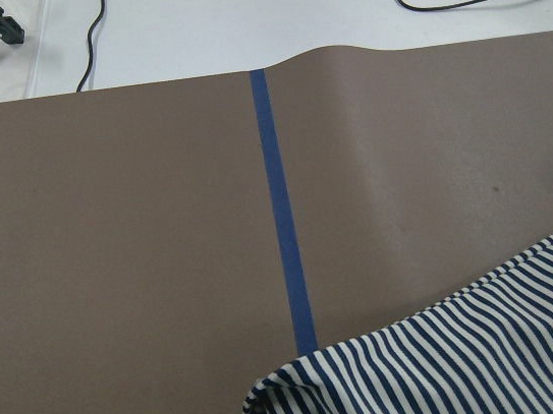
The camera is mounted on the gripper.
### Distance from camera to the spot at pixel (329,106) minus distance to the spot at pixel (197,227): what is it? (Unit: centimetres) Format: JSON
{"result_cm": 4.0}

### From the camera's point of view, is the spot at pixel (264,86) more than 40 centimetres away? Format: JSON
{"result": false}

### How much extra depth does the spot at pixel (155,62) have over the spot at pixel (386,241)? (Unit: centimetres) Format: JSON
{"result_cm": 22.1}

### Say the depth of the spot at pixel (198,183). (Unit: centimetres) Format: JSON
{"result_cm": 27.9}

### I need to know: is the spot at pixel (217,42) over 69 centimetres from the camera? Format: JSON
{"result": false}

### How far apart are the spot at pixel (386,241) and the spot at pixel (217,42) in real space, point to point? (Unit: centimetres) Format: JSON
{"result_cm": 32.4}

